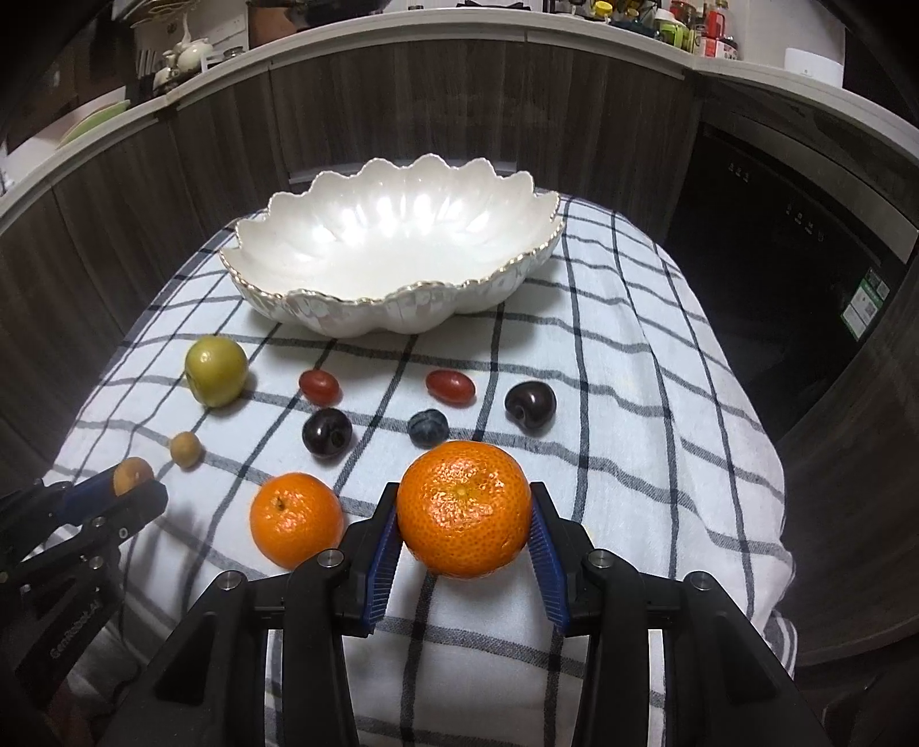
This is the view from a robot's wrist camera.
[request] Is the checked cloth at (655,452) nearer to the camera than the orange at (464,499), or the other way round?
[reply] the orange
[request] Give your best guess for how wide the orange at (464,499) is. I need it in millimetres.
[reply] 39 millimetres
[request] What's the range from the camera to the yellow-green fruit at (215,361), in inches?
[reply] 7.1 inches
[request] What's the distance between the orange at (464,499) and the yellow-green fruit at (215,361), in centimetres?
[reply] 18.5 centimetres
